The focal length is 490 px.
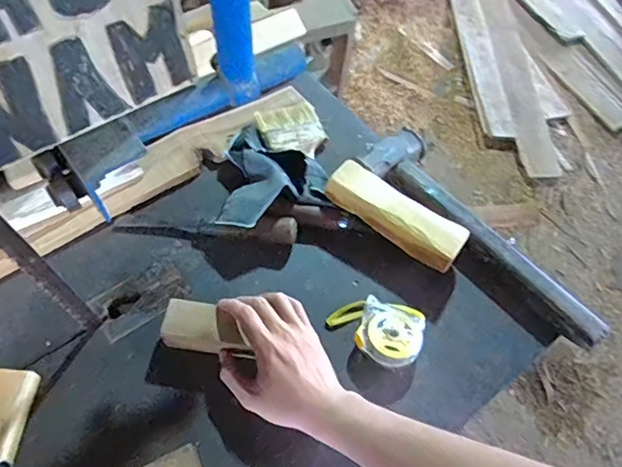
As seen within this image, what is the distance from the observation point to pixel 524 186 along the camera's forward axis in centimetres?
169.2

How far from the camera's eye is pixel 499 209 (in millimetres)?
1646

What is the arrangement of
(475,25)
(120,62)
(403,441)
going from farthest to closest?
(475,25) → (403,441) → (120,62)

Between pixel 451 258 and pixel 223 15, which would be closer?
pixel 223 15

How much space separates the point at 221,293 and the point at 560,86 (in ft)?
6.234

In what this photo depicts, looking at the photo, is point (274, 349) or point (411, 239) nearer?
point (274, 349)

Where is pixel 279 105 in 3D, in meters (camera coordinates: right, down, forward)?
(-0.045, -0.185, 0.712)

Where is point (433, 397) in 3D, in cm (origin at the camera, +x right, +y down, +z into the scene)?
(12.9, 17.3, 52.0)

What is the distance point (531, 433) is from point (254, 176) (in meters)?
1.048

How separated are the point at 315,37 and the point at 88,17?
4.237 feet

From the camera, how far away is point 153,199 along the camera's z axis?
0.639 metres

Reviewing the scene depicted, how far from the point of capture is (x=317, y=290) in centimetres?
57.8

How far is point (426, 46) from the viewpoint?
2.046 metres

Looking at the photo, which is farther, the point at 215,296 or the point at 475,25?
the point at 475,25

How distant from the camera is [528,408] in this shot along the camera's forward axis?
1.270 meters

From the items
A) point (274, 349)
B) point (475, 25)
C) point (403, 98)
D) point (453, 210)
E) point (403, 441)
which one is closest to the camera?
point (403, 441)

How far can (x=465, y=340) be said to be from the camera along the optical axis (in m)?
0.563

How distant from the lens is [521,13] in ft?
7.122

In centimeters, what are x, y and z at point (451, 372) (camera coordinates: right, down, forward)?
(15.4, 15.2, 53.9)

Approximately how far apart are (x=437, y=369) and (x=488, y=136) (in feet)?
4.742

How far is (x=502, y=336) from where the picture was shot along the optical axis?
0.572 meters

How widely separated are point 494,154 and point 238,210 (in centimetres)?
141.5

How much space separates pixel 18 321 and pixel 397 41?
186.0 centimetres
